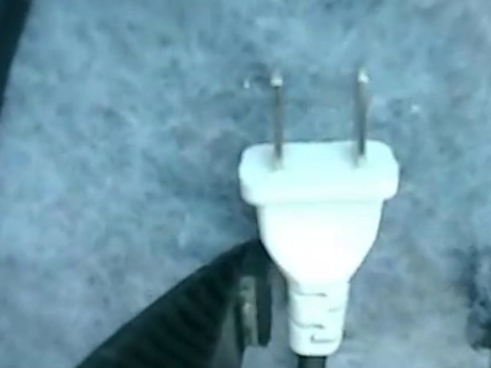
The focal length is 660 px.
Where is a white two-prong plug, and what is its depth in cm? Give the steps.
Position in the image: (317, 193)
Opposite edges: (259, 229), (397, 185)
Size in the image = sqrt((397 - 259)^2 + (229 - 185)^2) = 145 px
Real size ≈ 2.2 cm
Distance from the camera = focal length * real size / size in the image = 660 * 2.2 / 145 = 10.0 cm
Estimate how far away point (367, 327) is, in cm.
12.2
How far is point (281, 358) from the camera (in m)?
0.125
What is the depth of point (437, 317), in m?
0.121
